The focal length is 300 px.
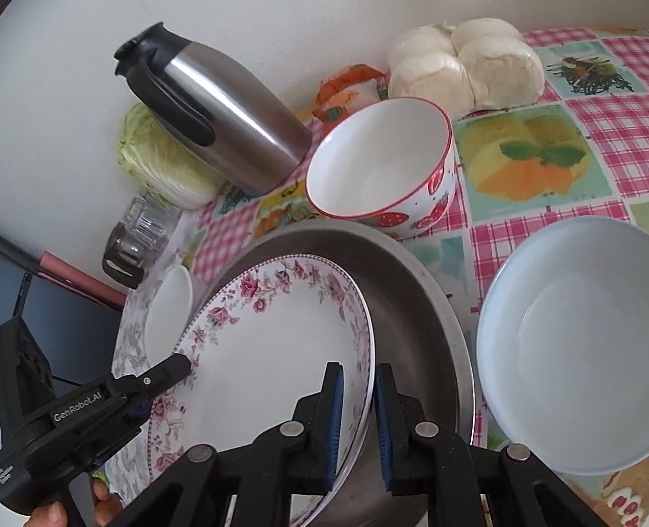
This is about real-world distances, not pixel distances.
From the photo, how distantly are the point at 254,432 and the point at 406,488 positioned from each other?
12.4 cm

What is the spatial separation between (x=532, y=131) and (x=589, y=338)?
0.18m

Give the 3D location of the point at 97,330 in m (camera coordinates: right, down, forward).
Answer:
(-1.104, 0.281, 1.117)

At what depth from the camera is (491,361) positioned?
10.8 cm

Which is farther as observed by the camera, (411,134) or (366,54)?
(366,54)

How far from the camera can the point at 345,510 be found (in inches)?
5.16

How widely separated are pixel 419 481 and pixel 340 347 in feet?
0.33

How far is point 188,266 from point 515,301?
0.43 m

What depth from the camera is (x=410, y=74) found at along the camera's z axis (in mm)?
206

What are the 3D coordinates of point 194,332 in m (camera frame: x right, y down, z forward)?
(-0.099, 0.049, 0.207)

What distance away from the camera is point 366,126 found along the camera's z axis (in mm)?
226

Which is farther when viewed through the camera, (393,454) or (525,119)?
(525,119)

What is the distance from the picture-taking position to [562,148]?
6.49 inches

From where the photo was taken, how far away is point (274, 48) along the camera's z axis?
1.230 ft

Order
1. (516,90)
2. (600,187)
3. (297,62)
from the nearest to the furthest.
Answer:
1. (600,187)
2. (516,90)
3. (297,62)

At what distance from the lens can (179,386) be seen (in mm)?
190

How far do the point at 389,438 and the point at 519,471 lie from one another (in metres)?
0.04

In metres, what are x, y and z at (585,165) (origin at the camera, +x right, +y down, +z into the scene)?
(0.187, -0.080, 0.149)

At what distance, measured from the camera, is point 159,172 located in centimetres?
38.3

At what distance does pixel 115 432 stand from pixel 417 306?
0.23m

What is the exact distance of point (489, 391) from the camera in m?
0.10

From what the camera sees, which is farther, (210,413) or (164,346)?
(164,346)

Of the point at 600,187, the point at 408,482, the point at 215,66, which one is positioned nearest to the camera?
the point at 408,482
